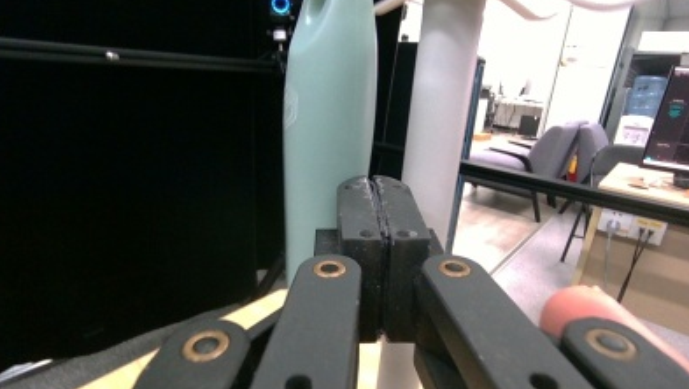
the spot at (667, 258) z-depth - 1157 millimetres
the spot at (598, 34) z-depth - 3643 millimetres
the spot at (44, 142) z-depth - 904 millimetres
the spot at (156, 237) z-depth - 1173 millimetres
